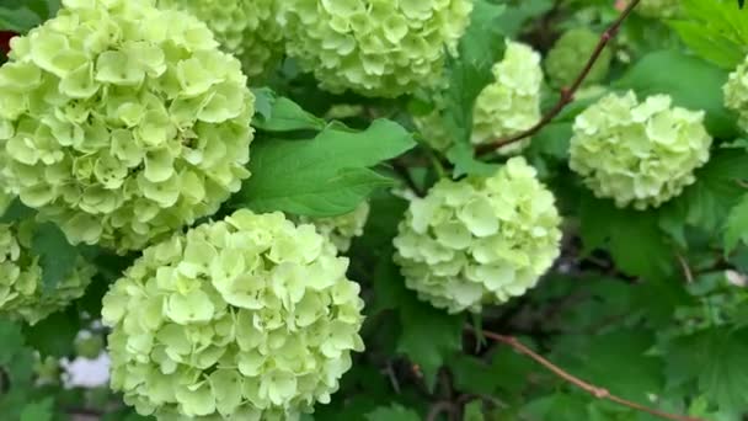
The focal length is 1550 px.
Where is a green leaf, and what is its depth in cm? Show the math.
Location: (321, 170)
Edge pixels: (236, 195), (415, 143)
Apparent size = √((415 - 236)² + (195 - 143)²) = 186 px
Actual size ≈ 7.5 cm
Depth = focal length · actual size / apparent size = 1550 · 7.5 / 186 = 62.5 cm
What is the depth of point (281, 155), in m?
0.632
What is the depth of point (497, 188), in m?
0.735
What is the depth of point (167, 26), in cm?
59.3
